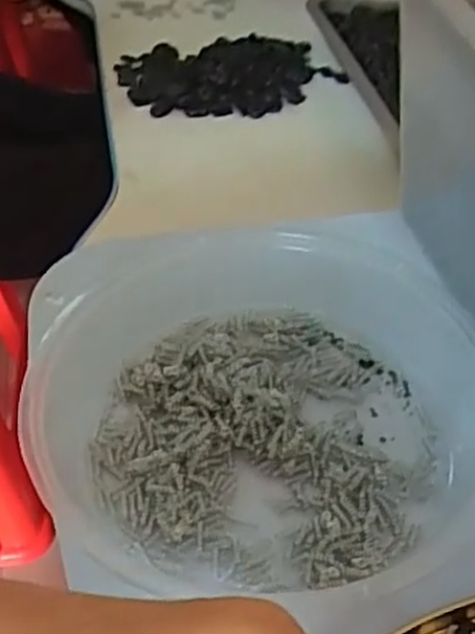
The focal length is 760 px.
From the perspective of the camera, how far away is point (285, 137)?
67.0cm

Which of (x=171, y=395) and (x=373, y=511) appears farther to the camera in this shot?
(x=171, y=395)

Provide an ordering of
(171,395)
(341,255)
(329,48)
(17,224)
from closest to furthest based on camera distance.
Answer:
(171,395) < (341,255) < (329,48) < (17,224)

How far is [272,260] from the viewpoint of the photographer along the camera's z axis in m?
0.376

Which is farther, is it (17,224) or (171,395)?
(17,224)

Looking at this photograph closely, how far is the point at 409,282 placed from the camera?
14.44 inches

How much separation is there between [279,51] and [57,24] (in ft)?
4.346

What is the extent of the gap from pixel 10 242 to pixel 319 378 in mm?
544

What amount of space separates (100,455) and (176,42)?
21.35 inches

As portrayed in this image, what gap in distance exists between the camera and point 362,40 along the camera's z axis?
705 millimetres

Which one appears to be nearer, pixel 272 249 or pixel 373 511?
pixel 373 511

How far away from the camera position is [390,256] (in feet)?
1.204

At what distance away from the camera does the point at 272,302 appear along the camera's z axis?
0.378 meters

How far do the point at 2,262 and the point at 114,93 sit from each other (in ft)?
0.734

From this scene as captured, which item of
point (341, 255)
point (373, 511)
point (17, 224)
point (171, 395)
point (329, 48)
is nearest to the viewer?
point (373, 511)

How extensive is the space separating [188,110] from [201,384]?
40.3 centimetres

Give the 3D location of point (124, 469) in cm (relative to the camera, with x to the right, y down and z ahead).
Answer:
(-4.7, 6.4, 32.0)

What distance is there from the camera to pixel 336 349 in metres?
0.371

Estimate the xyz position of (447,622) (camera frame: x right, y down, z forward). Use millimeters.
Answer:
(78, 113, 275)

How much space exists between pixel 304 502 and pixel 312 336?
0.089 meters

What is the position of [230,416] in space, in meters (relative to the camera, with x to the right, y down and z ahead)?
(-0.003, 0.043, 0.328)

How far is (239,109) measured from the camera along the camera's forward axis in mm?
683

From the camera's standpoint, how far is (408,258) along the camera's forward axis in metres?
0.365
